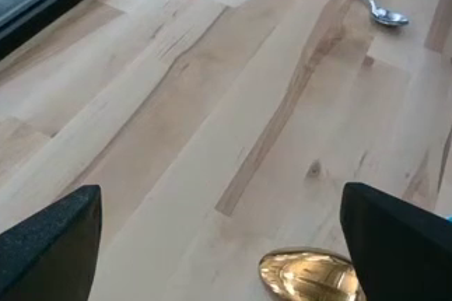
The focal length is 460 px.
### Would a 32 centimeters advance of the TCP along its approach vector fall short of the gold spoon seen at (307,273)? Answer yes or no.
no

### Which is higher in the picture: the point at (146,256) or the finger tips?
the finger tips

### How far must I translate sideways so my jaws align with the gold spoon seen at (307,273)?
0.065 meters to the right

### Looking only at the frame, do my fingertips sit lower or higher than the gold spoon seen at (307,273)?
higher

